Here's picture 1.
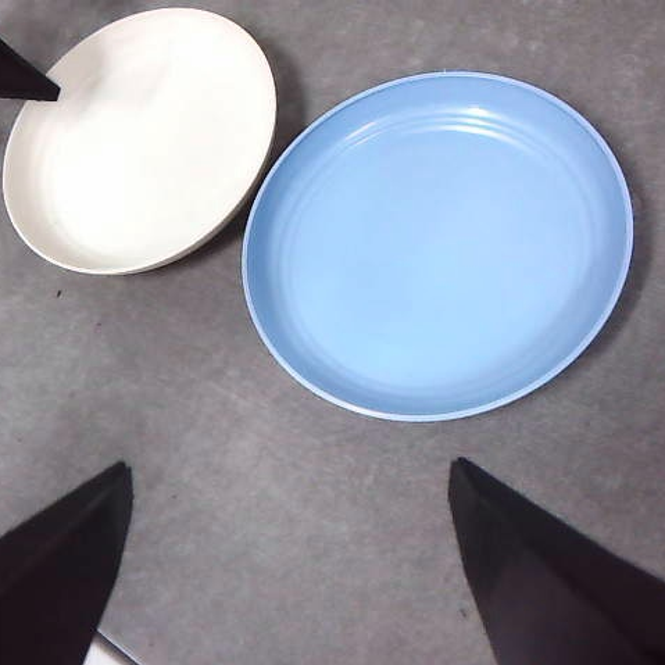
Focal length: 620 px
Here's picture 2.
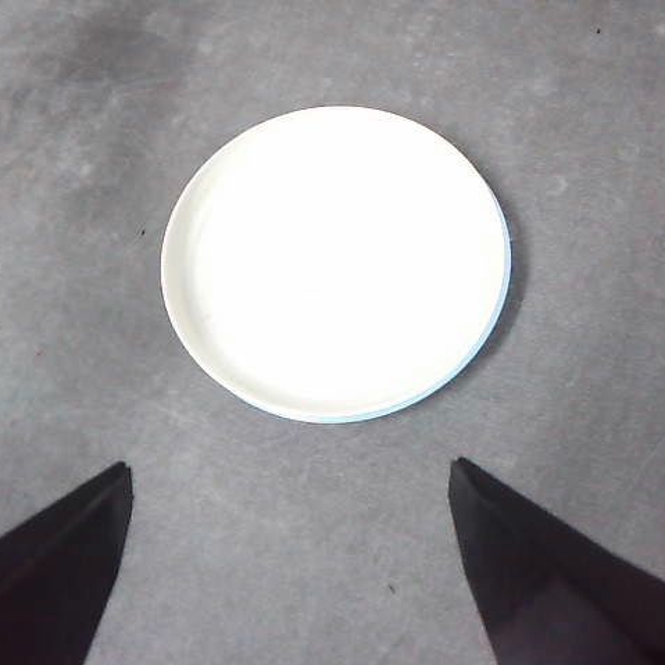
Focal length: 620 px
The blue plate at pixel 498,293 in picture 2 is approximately 8 inches in width.
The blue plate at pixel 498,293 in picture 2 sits 14 inches from the camera.
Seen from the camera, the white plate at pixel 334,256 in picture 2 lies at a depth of 16 inches.
